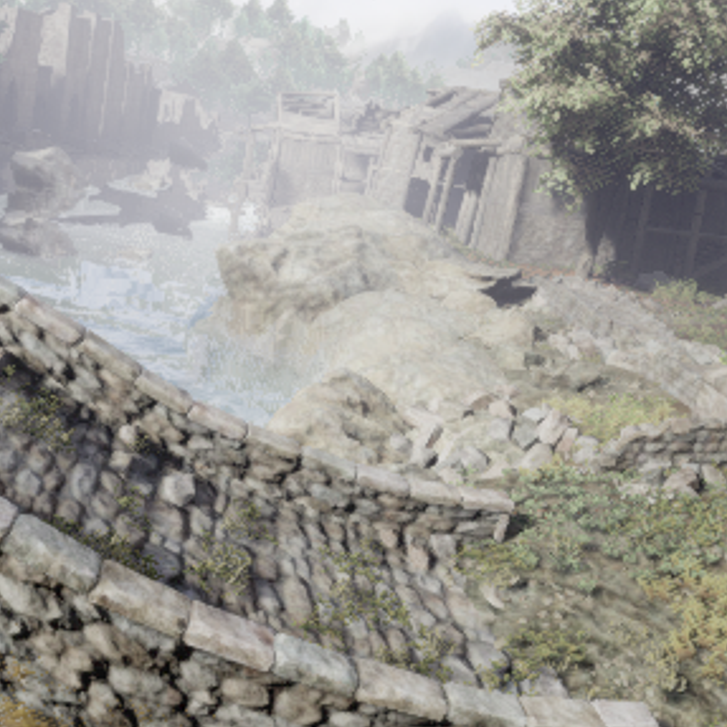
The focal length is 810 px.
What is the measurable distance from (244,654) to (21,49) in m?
73.0

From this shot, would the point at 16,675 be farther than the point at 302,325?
No

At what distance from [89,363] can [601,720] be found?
20.3 ft

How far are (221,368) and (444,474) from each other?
9520 mm

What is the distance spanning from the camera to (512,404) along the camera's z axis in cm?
1541

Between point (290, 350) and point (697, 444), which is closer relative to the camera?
point (697, 444)

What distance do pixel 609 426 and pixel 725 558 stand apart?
166 inches

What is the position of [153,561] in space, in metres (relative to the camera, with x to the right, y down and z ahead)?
(-1.88, 1.74, 7.54)

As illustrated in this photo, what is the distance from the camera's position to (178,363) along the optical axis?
22415 millimetres

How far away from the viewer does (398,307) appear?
67.2ft

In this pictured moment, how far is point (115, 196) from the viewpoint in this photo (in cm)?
5243

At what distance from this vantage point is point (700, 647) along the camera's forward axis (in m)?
8.58

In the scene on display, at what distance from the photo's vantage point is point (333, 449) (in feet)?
40.7

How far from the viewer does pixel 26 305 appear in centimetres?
874

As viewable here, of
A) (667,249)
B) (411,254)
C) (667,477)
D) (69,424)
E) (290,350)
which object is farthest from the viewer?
(667,249)

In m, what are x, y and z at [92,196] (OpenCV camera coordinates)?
(-15.96, -10.04, 47.56)

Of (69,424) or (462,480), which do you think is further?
(462,480)

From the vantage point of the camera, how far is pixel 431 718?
21.5 ft

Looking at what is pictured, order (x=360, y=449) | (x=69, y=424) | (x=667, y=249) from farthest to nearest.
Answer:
(x=667, y=249)
(x=360, y=449)
(x=69, y=424)

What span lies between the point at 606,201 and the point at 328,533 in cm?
2436

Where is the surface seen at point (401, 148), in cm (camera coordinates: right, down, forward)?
(240, -1363, 4968)

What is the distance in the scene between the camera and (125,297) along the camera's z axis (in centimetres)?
2688

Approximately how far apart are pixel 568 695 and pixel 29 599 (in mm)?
5122
